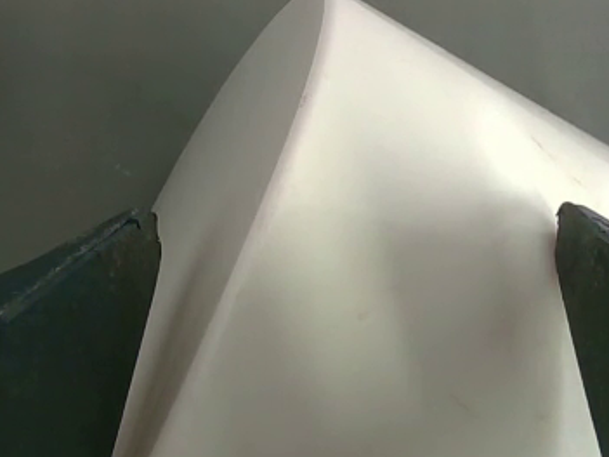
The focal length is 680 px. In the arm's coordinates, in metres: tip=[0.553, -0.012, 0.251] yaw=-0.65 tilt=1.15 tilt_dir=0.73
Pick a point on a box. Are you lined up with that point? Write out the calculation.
Box: pixel (375, 310)
Spot straight below the gripper: (353, 223)
Offset right in the image ≈ -0.005 m (as if seen from straight overhead; perspective puts the point's pixel right of the landing spot)
Offset up in the image ≈ -0.019 m
Image right, in the arm's axes = (cos(yaw), sin(yaw)) = (cos(-0.65), sin(-0.65)) = (0.796, -0.605)
Image up, in the arm's axes = (-sin(yaw), cos(yaw)) = (0.605, 0.796)
Move = offset right · image right + offset up · image up = -0.005 · (0.796, -0.605) + (-0.019) · (0.605, 0.796) = (-0.015, -0.012) m
Goal = tip + move = (0.553, -0.012) + (-0.015, -0.012) = (0.538, -0.024) m
Distance to move = √((-0.015)² + (-0.012)²) = 0.019 m
Lined up (within 0.02 m)? 0.019 < 0.02, so yes
